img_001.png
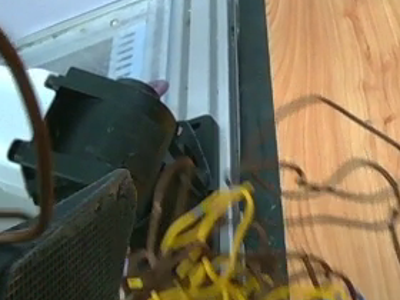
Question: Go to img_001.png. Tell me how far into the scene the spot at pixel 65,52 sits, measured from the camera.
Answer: 68.2 centimeters.

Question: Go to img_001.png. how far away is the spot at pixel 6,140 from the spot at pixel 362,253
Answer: 22.2 centimeters.

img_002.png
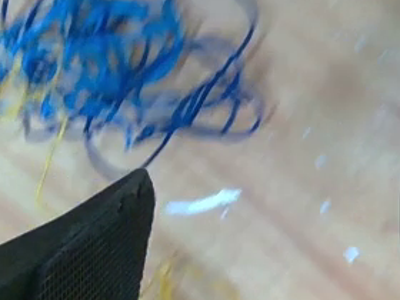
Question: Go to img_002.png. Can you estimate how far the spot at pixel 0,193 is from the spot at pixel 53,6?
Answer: 9.1 centimeters.

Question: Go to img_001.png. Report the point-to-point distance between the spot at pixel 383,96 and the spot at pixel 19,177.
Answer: 25.6 centimeters.

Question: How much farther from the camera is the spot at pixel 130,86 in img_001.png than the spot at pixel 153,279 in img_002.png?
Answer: 7.8 centimeters.

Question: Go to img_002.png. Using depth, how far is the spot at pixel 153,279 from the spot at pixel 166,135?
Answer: 7.1 centimeters.

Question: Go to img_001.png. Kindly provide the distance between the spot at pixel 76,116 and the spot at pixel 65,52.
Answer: 33.8 centimeters.

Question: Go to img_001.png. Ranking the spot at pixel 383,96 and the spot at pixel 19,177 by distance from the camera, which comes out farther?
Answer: The spot at pixel 383,96.

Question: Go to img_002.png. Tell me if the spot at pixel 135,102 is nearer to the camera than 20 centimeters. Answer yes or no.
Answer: No.

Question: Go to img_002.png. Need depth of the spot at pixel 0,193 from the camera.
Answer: 30.1 centimeters.

